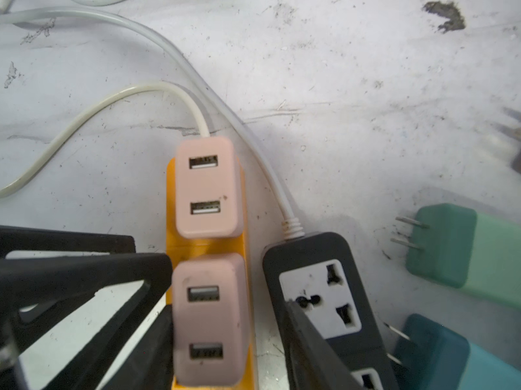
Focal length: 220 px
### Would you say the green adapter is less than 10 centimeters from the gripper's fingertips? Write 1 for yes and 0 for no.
0

